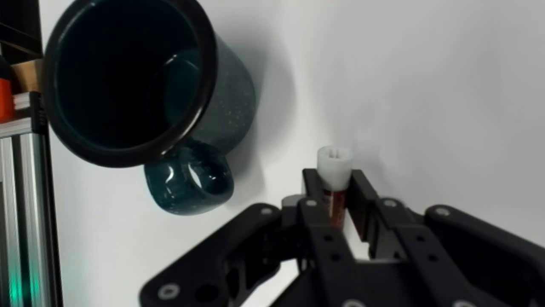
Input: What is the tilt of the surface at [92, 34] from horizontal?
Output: 85°.
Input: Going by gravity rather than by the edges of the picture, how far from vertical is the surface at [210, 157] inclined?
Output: 4°.
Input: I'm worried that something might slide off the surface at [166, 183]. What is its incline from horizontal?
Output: 16°.
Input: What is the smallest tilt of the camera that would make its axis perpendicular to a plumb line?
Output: 77°.
